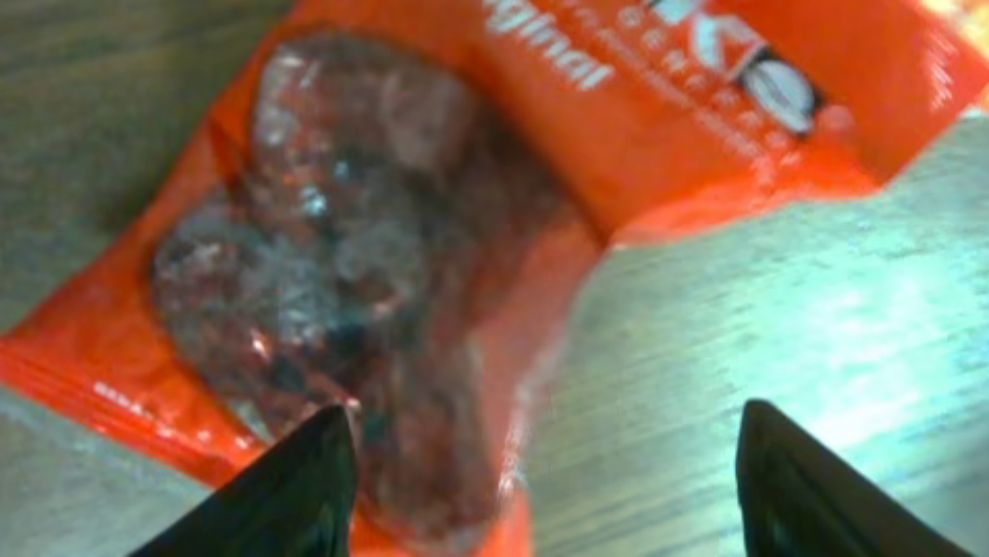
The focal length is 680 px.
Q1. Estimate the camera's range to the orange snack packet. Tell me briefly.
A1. 4.3 inches from the camera.

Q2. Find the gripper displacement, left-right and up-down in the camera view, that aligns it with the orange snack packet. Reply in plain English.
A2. Needs 0.2 inches to the left and 1.1 inches up to point at the orange snack packet.

